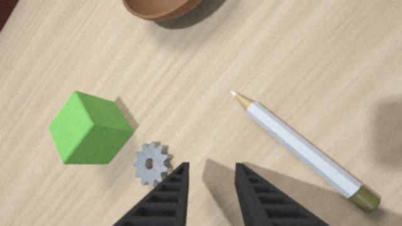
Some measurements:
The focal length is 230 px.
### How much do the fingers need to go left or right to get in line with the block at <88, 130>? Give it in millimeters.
That's 96 millimeters to the left.

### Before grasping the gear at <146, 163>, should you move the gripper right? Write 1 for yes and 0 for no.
0

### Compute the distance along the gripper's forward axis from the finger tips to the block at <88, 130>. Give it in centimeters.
2.9 centimeters.

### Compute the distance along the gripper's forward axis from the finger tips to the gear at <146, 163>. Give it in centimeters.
3.7 centimeters more.

